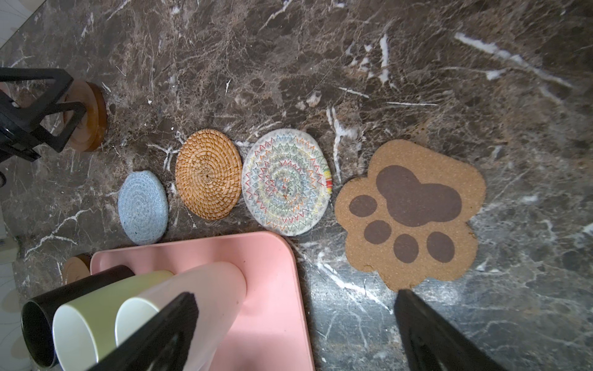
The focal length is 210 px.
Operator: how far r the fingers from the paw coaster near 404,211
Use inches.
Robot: 5.3
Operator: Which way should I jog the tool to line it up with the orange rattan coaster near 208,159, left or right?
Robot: left
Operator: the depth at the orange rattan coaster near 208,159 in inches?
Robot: 10.2
